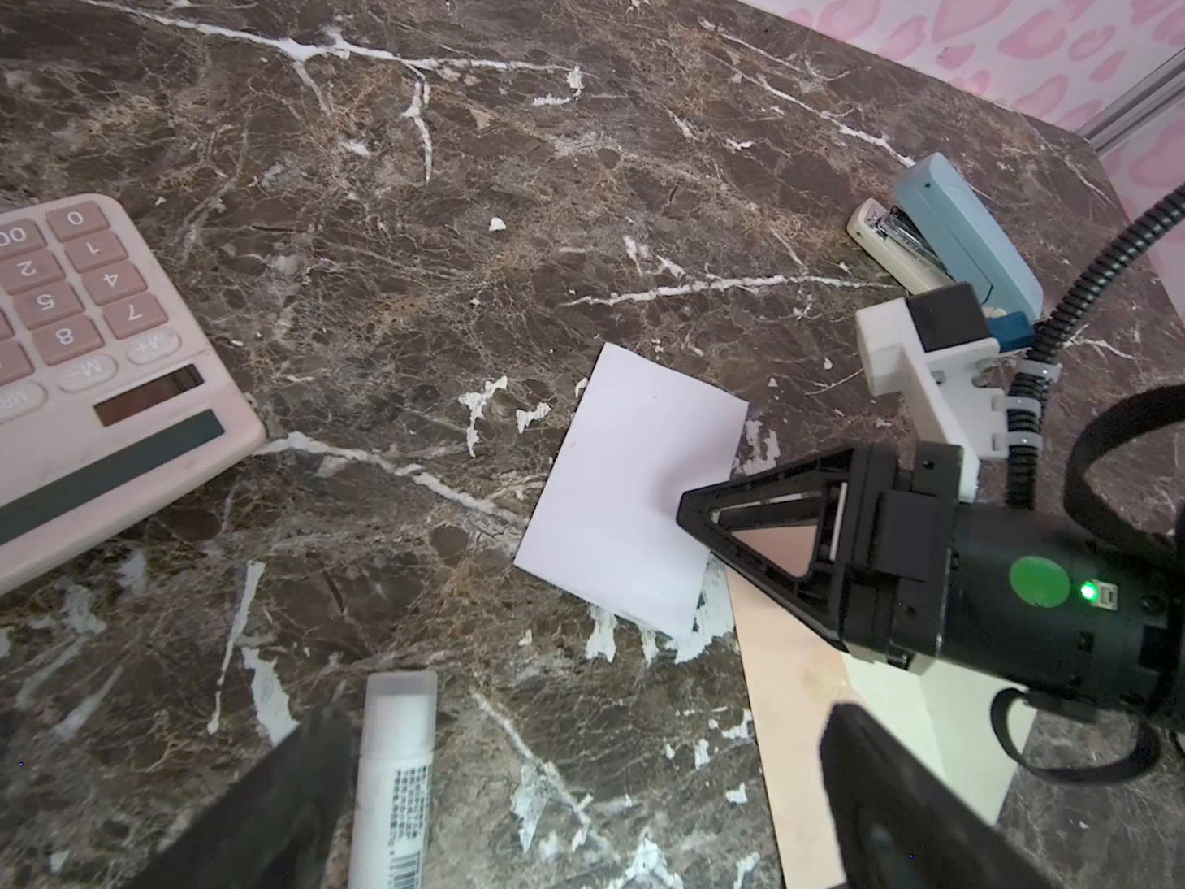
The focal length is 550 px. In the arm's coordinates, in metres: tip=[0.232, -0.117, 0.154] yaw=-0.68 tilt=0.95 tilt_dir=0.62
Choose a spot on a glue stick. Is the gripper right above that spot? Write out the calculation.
Glue stick: pixel (401, 696)
Where the gripper would land: (449, 713)
Gap right in the image ≈ -0.021 m
Gap up in the image ≈ 0.006 m
Image right, in the arm's axes = (cos(yaw), sin(yaw)) = (cos(-0.68), sin(-0.68)) = (0.778, -0.629)
Image up, in the arm's axes = (-sin(yaw), cos(yaw)) = (0.629, 0.778)
Move = gap right × image right + gap up × image up = -0.021 × (0.778, -0.629) + 0.006 × (0.629, 0.778) = (-0.013, 0.018) m
New position = tip + move = (0.232, -0.117) + (-0.013, 0.018) = (0.219, -0.099) m
Length of the move = √((-0.013)² + 0.018²) = 0.022 m
Lined up (within 0.02 m)? 0.022 ≥ 0.02, so no
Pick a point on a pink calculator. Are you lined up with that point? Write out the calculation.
Pink calculator: pixel (32, 397)
Where the gripper would land: (449, 713)
Gap right in the image ≈ -0.153 m
Gap up in the image ≈ 0.094 m
Image right, in the arm's axes = (cos(yaw), sin(yaw)) = (cos(-0.68), sin(-0.68)) = (0.778, -0.629)
Image up, in the arm's axes = (-sin(yaw), cos(yaw)) = (0.629, 0.778)
Move = gap right × image right + gap up × image up = -0.153 × (0.778, -0.629) + 0.094 × (0.629, 0.778) = (-0.060, 0.169) m
New position = tip + move = (0.232, -0.117) + (-0.060, 0.169) = (0.172, 0.052) m
Length of the move = √((-0.060)² + 0.169²) = 0.179 m
Lined up (within 0.02 m)? 0.179 ≥ 0.02, so no
